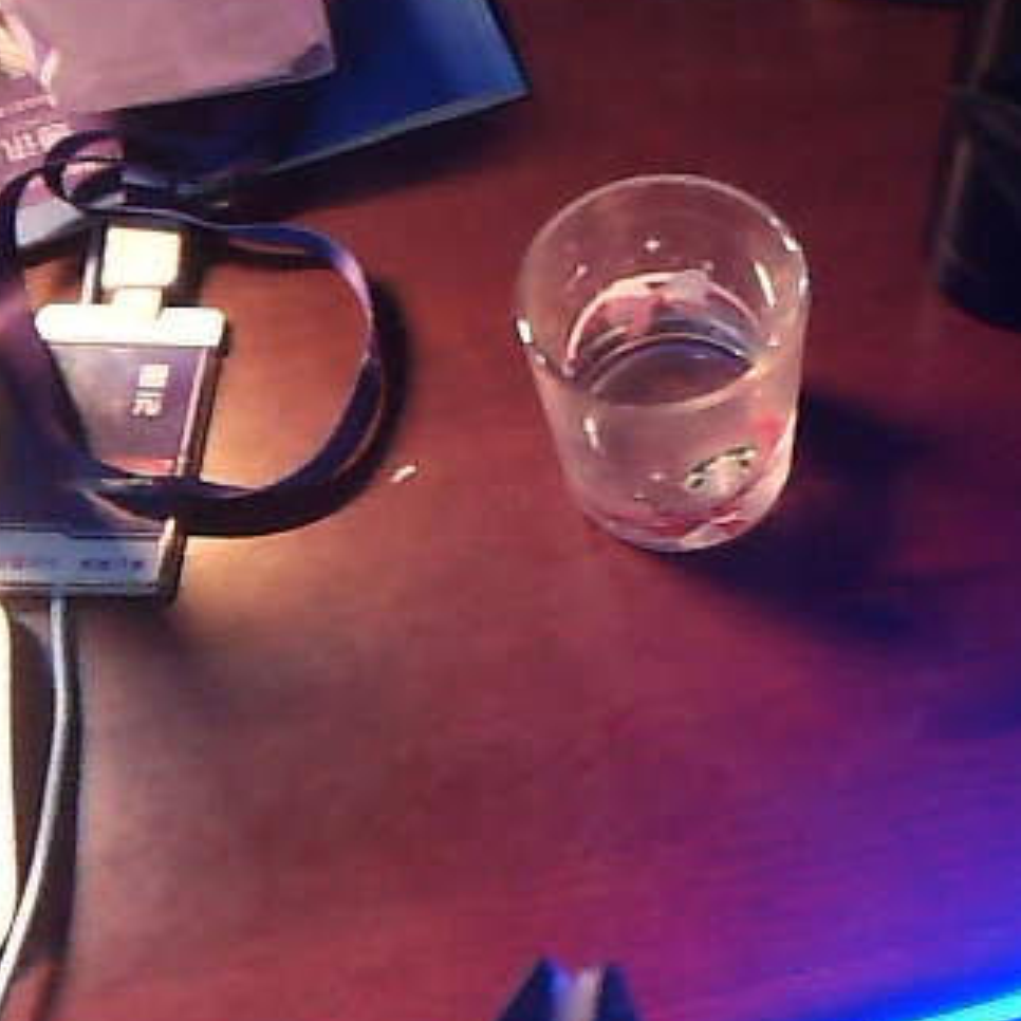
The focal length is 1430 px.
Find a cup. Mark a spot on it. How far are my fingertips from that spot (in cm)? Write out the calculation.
Where the fingertips would meet: at (571, 989), depth: about 9.5 cm
Cup: at (661, 283), depth: about 42.6 cm
Ahead = object depth - fingertip depth = 42.6 - 9.5 = 33.1 cm
Right of the fingertips: about -0.6 cm
Down from the fingertips: about -7.6 cm
Straight-line distance = sqrt(ahead^2 + right^2 + down^2) = sqrt(33.1^2 + (-0.6)^2 + (-7.6)^2) = 34.0 cm
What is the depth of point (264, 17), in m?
0.49
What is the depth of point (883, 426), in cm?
46.4
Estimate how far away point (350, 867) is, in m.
0.40
